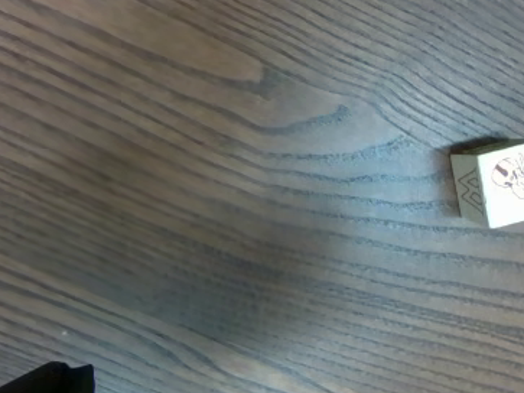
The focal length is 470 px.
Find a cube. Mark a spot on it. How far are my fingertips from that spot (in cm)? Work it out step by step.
Where the fingertips would meet: pixel (303, 391), depth ~ 9.5 cm
Cube: pixel (503, 171), depth ~ 18.7 cm
Ahead = object depth - fingertip depth = 18.7 - 9.5 = 9.2 cm
Right of the fingertips ~ 7.9 cm
Down from the fingertips ~ -5.5 cm
Total distance = sqrt(ahead**2 + right**2 + down**2) = sqrt(9.2**2 + 7.9**2 + (-5.5)**2) = 13.3 cm
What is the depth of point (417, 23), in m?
0.205
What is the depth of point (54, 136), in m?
0.198
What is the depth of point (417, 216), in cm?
21.8
